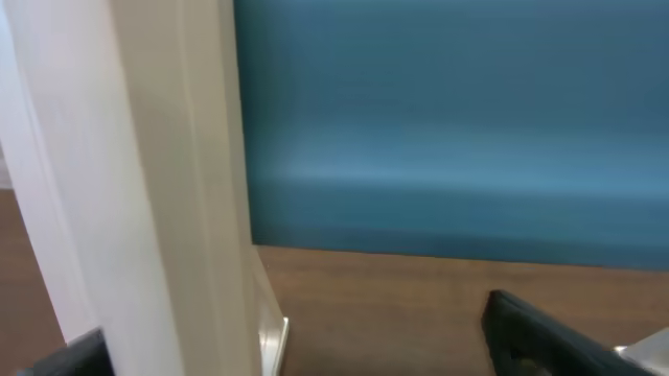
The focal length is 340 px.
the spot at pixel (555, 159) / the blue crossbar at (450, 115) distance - 2.6 cm
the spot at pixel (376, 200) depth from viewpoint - 8.2 cm
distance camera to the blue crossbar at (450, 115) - 7.5 cm
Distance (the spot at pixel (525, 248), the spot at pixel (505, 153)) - 2.4 cm
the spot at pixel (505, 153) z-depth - 7.7 cm
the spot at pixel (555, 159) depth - 7.6 cm
